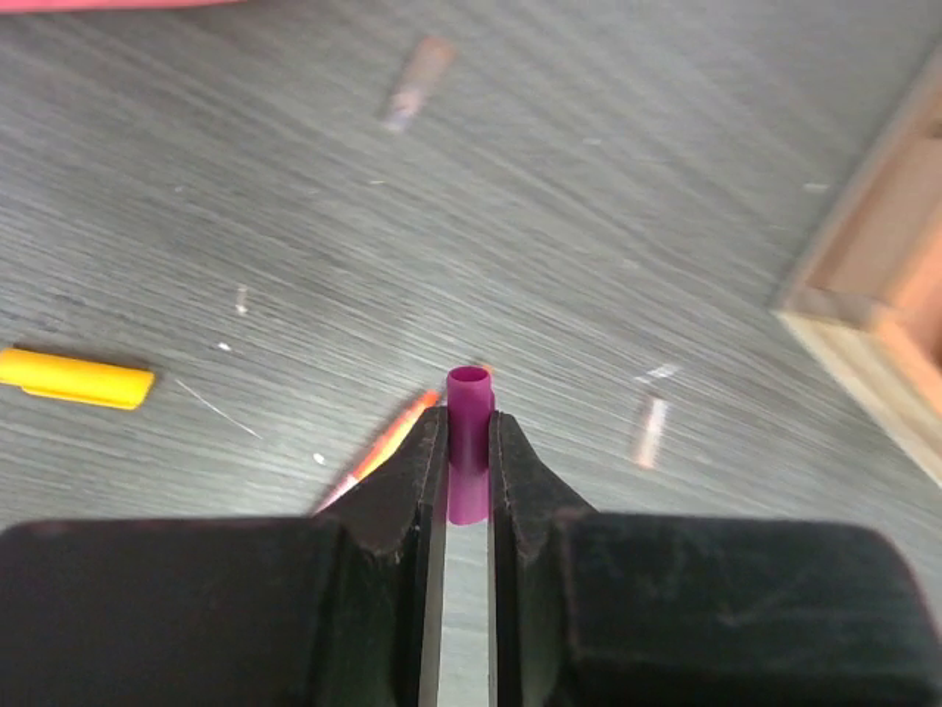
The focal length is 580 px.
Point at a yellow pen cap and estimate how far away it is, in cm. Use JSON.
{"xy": [44, 374], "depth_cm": 17.6}
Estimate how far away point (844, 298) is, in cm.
26.3
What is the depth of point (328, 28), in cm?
19.0
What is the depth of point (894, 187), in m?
0.273
